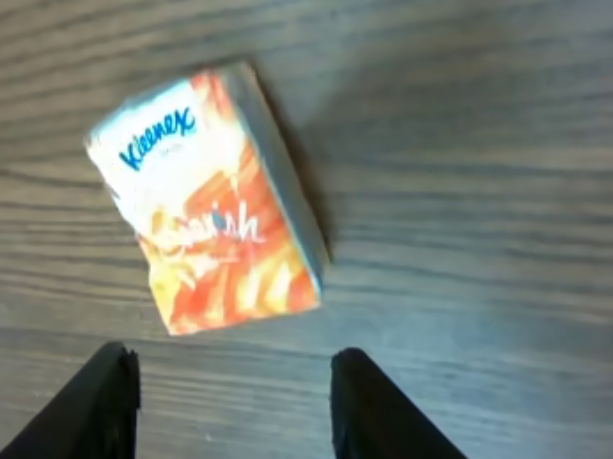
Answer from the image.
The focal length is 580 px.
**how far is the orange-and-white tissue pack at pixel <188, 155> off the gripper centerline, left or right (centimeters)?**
left 1.7

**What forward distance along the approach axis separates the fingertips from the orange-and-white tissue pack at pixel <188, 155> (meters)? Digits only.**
0.074

